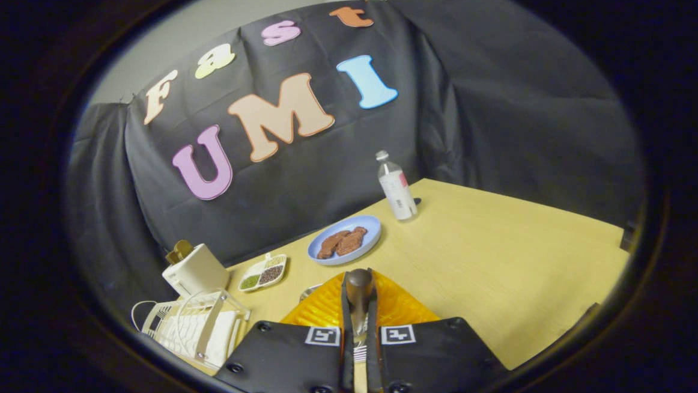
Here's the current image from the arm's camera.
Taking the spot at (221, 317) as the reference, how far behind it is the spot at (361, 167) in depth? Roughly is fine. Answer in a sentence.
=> Along the optical axis, the spot at (361, 167) is offset behind the spot at (221, 317) by 461 millimeters.
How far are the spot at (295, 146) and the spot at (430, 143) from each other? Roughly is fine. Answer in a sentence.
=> The real-world distance between the spot at (295, 146) and the spot at (430, 143) is approximately 538 millimeters.
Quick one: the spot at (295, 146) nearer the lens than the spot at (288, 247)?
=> no
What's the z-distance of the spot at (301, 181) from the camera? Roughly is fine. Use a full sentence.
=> The distance from the camera to the spot at (301, 181) comes out to 749 millimeters.
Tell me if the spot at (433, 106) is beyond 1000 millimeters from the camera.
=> no
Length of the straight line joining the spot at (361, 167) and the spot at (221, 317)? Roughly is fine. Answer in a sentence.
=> The segment joining the spot at (361, 167) and the spot at (221, 317) has a length of 731 millimeters.
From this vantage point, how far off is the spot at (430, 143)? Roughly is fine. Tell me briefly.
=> The camera depth at the spot at (430, 143) is 725 millimeters.
